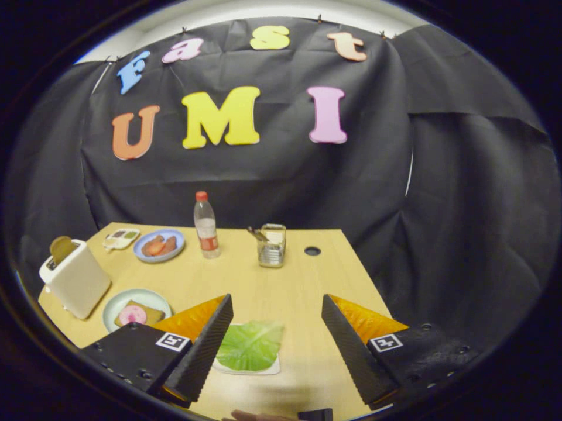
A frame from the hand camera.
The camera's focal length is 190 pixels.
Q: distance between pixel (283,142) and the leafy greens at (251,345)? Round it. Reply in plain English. The Euclidean distance from pixel (283,142) to the leafy greens at (251,345) measures 80 cm.
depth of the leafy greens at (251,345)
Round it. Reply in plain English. The leafy greens at (251,345) sits 26 cm from the camera.
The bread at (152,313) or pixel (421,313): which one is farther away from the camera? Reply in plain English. As for the bread at (152,313) and pixel (421,313), the farther away is pixel (421,313).
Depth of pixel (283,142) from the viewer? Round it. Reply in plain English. Measured from the camera, pixel (283,142) is 75 cm away.
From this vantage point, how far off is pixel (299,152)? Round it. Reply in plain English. The z-distance from the camera to pixel (299,152) is 77 cm.
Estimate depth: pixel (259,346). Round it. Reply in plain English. Pixel (259,346) sits 25 cm from the camera.
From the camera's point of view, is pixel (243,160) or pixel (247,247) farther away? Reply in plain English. Looking at pixel (247,247) and pixel (243,160), the one further back is pixel (243,160).
